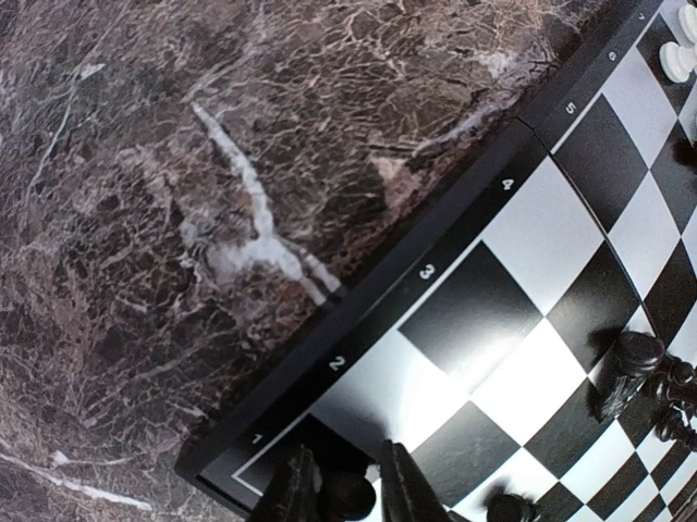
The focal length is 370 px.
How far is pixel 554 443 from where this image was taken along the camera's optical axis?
103 millimetres

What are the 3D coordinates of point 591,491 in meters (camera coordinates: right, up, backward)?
(0.105, -0.095, -0.111)

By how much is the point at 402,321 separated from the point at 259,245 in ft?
0.142

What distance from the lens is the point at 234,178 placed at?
3.86 inches

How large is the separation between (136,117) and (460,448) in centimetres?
13.7

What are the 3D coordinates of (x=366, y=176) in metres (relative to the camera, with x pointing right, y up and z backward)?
(0.007, 0.024, -0.101)

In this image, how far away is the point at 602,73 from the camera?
0.087 metres

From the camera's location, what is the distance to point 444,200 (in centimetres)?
8.9

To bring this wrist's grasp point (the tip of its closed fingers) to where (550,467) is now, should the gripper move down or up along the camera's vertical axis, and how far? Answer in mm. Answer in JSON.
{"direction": "down", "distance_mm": 19}

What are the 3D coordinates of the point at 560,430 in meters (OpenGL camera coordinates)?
(0.074, -0.057, -0.102)

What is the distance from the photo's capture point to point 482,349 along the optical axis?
0.309 feet

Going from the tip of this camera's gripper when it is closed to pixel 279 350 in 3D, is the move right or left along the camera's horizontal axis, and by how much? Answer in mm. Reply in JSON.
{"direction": "left", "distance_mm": 20}

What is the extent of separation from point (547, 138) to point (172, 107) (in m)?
0.105

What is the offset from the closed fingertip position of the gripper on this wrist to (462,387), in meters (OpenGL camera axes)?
(0.031, 0.019, -0.003)

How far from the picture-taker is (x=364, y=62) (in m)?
0.096

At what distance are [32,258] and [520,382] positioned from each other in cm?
15.8

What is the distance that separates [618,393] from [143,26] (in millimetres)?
190

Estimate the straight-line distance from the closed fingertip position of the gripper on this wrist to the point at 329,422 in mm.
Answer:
13

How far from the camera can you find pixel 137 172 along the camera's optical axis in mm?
95

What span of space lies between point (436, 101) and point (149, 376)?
12.1cm

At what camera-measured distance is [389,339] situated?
0.301 feet

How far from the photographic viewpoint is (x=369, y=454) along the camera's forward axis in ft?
0.316

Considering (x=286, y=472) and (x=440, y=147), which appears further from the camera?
(x=440, y=147)

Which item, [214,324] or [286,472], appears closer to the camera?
[286,472]

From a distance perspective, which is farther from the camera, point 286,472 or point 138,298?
point 138,298
